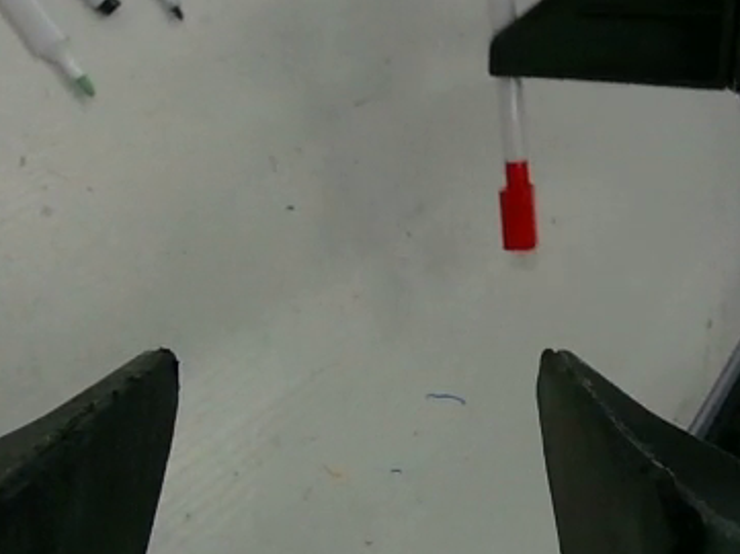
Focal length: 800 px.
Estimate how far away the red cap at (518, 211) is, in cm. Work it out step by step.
Actual span: about 3.3 cm
Edge pixels: (518, 163), (518, 251)
Apparent span = 251 - 163 = 88 px
Distance from the camera = focal length * actual span / apparent span = 800 * 3.3 / 88 = 30.0 cm
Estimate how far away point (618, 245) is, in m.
0.496
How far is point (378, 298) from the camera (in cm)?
35.9
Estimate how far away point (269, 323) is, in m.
0.319
